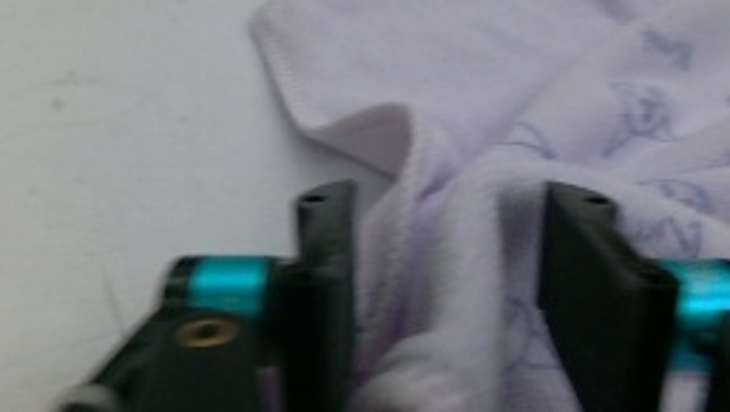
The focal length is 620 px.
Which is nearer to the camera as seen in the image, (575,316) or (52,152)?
(575,316)

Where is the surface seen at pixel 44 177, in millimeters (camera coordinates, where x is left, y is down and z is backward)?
(78, -7, -153)

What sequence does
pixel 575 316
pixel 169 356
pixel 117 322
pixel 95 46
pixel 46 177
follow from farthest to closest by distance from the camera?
pixel 95 46 → pixel 46 177 → pixel 117 322 → pixel 575 316 → pixel 169 356

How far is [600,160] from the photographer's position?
0.17m

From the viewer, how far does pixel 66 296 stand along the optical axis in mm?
135

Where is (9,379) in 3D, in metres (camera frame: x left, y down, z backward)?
(0.069, 0.034, -0.123)

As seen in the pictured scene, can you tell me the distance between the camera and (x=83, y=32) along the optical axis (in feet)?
0.61

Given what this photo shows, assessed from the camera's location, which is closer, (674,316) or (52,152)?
(674,316)

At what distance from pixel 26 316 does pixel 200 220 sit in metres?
0.04

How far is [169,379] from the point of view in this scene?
61 mm

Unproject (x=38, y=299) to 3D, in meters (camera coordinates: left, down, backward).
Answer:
(0.069, 0.020, -0.134)

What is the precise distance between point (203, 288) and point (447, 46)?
0.14 meters

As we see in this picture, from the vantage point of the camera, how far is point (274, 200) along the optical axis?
15.6 centimetres

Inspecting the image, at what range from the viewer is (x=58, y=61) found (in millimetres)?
178

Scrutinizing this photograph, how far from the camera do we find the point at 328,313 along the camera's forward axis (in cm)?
7.6

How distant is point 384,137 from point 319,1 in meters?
0.07

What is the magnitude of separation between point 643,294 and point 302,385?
43mm

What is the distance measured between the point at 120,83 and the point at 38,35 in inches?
1.28

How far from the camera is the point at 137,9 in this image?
0.641ft

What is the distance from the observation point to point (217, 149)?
0.538 ft

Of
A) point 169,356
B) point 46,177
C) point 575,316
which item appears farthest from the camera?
point 46,177

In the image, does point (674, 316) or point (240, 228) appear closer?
point (674, 316)

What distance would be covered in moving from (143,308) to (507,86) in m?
0.12
